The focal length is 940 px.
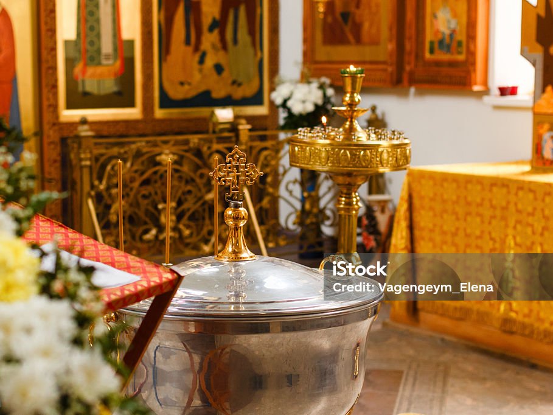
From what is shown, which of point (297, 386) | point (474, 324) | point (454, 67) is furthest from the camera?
point (454, 67)

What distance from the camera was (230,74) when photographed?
7449 millimetres

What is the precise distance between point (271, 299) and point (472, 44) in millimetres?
4521

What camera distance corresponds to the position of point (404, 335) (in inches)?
214

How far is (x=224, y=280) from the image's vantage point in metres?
2.30

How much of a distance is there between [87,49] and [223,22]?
1.20m

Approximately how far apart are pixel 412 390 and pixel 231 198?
230cm

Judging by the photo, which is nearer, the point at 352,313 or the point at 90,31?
the point at 352,313

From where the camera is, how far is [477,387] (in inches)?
177

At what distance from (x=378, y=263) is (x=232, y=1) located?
2.70 meters

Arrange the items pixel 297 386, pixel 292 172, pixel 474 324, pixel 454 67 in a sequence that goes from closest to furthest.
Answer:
pixel 297 386 → pixel 474 324 → pixel 454 67 → pixel 292 172

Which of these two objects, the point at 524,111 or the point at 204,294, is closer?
the point at 204,294

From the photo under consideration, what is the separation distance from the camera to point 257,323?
81.6 inches

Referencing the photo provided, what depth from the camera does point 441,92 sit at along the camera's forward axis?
22.0ft

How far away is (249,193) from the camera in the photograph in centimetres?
705

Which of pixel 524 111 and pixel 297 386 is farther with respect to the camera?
pixel 524 111

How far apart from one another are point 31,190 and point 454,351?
4.23m

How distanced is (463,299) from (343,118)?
2808 mm

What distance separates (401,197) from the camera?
214 inches

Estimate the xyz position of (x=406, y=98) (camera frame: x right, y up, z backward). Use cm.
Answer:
(97, 81, -702)

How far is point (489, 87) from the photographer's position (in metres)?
6.27

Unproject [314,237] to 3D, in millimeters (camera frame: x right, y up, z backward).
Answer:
(287, -229, -7142)

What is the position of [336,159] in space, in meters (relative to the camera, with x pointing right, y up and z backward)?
(0.24, 0.19, -3.69)
